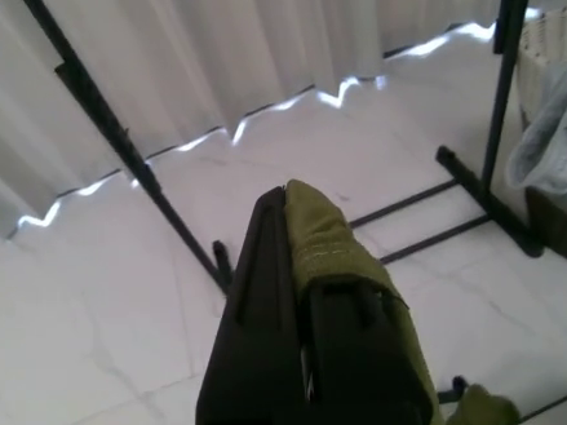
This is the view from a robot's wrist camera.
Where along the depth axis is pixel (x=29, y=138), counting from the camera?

Approx. 1.35 m.

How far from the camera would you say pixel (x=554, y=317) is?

Approx. 0.93 m.

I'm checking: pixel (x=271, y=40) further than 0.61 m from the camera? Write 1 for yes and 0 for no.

1

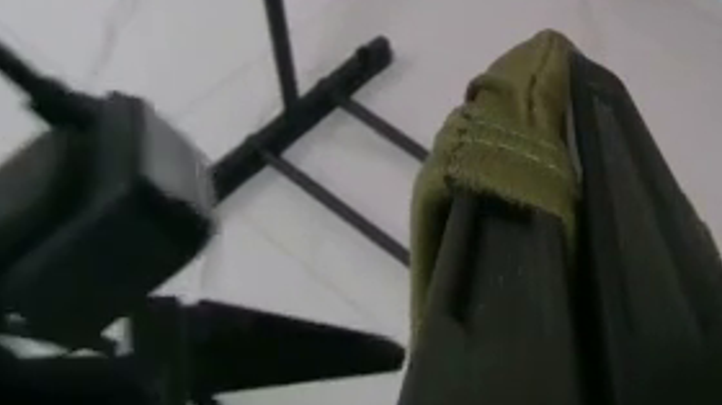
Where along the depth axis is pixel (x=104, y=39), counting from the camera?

Approx. 1.39 m.

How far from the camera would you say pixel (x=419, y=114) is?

Approx. 1.27 m.

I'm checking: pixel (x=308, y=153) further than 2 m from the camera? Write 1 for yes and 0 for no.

0

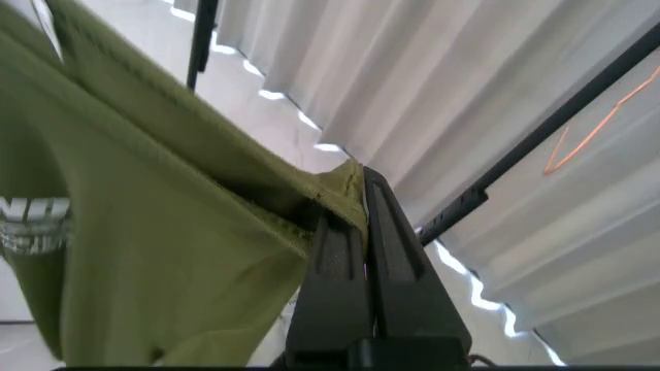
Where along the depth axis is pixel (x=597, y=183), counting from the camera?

Approx. 1.05 m.

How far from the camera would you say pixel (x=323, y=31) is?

Approx. 1.46 m.

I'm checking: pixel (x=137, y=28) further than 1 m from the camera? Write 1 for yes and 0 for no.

1

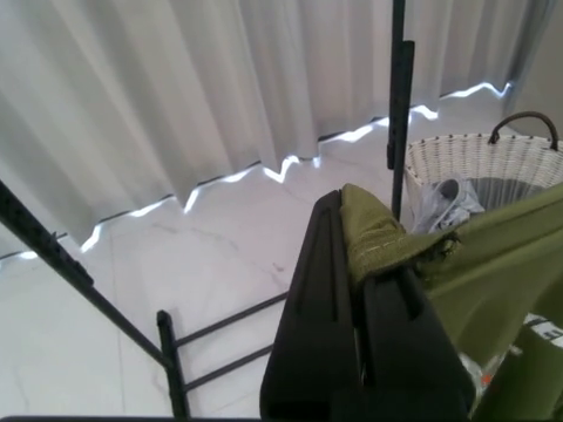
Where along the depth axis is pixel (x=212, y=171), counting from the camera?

Approx. 1.61 m.

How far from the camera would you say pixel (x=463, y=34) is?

Approx. 1.55 m.

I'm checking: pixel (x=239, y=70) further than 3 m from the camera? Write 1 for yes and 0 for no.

0

